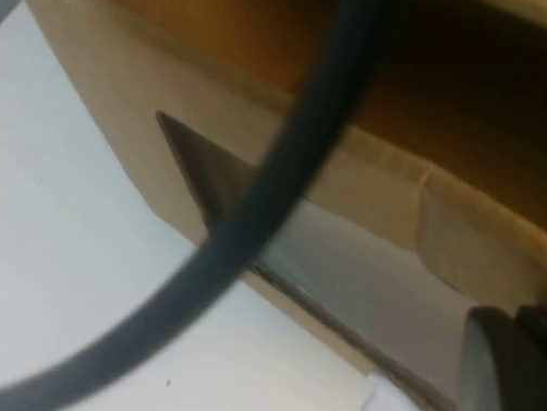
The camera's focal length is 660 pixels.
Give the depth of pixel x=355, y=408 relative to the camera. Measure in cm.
37.8 cm

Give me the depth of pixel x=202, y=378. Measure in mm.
404 mm

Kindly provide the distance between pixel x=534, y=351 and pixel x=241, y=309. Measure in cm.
34.7 cm

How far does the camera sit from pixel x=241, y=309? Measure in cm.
42.5 cm

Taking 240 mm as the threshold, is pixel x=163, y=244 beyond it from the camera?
yes

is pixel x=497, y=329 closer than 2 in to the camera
no

